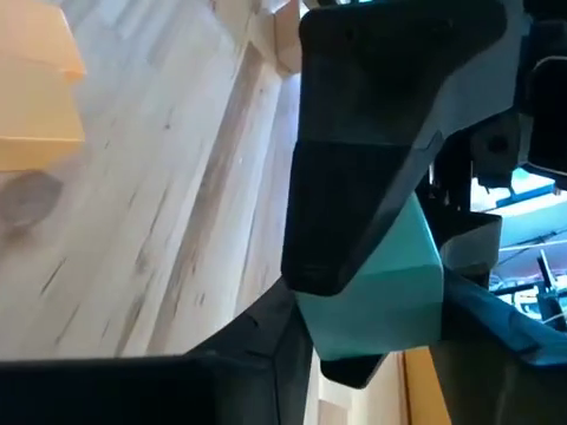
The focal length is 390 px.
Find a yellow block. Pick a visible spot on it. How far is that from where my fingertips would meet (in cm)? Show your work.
Where the fingertips would meet: at (372, 278), depth: about 10.9 cm
Yellow block: at (17, 130), depth: about 11.6 cm
Forward = object depth - fingertip depth = 11.6 - 10.9 = 0.7 cm
Right of the fingertips: about -10.8 cm
Down from the fingertips: about -4.4 cm
Straight-line distance = sqrt(forward^2 + right^2 + down^2) = sqrt(0.7^2 + (-10.8)^2 + (-4.4)^2) = 11.7 cm
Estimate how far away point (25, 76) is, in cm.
12.3
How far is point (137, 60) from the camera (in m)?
0.203
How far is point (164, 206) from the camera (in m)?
0.190
